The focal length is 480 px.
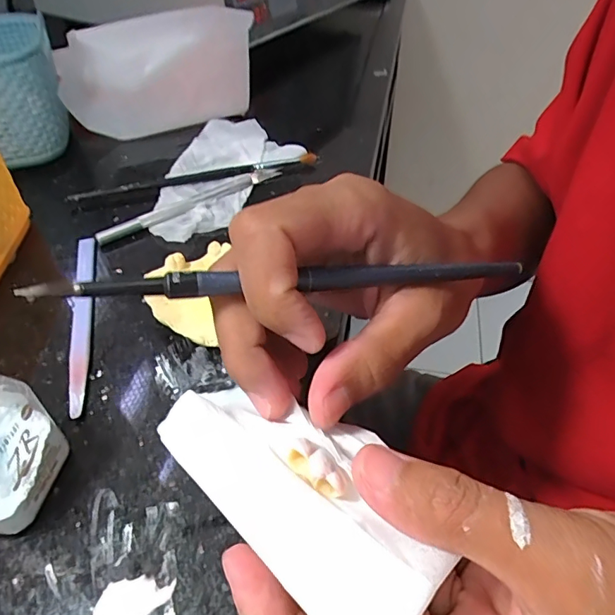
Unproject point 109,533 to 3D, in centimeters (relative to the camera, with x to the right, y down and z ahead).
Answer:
(-7.5, 8.6, 18.3)

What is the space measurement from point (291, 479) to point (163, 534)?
0.251 ft

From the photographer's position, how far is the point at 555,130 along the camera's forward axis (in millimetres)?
315

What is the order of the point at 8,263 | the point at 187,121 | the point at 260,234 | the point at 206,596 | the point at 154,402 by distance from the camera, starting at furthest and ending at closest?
the point at 187,121
the point at 8,263
the point at 154,402
the point at 206,596
the point at 260,234

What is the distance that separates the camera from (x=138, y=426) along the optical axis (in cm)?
21.5

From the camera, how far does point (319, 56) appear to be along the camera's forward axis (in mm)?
711

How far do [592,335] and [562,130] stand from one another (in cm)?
13.4

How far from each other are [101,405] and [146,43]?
0.372m

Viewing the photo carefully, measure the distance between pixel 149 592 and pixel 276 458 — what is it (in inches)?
3.06

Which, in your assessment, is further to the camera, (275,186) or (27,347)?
(275,186)

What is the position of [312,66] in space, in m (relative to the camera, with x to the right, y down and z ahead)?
(0.008, -0.354, 0.704)

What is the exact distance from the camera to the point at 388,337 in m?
0.164

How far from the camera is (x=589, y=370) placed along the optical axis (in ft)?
0.858

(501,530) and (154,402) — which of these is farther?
(154,402)

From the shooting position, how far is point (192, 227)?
318mm

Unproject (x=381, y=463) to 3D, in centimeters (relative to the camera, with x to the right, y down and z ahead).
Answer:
(2.1, 4.3, 13.3)

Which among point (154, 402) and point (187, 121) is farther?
point (187, 121)

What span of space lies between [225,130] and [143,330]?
233mm

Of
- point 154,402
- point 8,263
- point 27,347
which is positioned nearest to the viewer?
point 154,402

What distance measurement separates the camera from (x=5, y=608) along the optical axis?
16.6 centimetres

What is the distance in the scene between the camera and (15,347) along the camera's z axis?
0.249 meters

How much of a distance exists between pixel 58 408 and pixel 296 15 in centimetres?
59.5

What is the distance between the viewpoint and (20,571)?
17.5 centimetres
